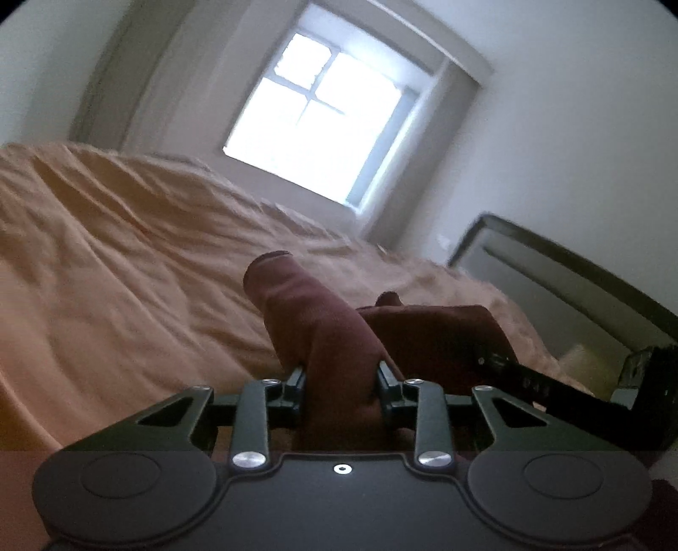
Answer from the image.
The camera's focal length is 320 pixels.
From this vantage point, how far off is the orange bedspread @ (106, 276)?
About 255 mm.
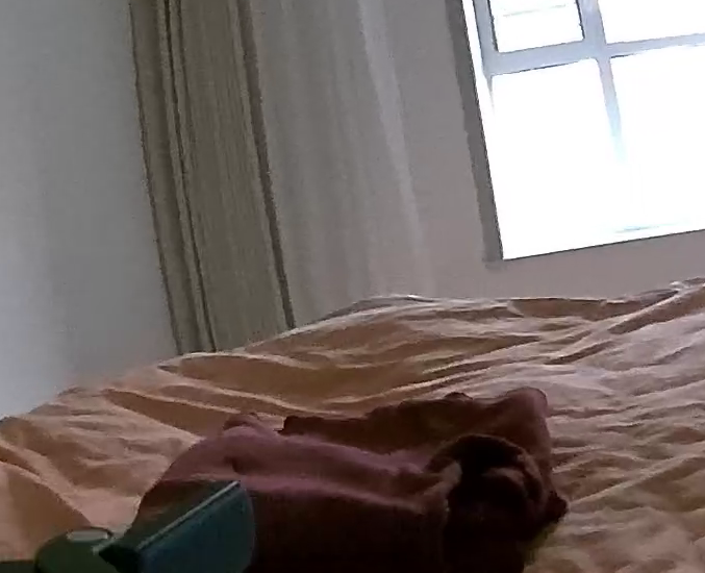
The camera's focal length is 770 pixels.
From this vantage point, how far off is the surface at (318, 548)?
About 367 mm.
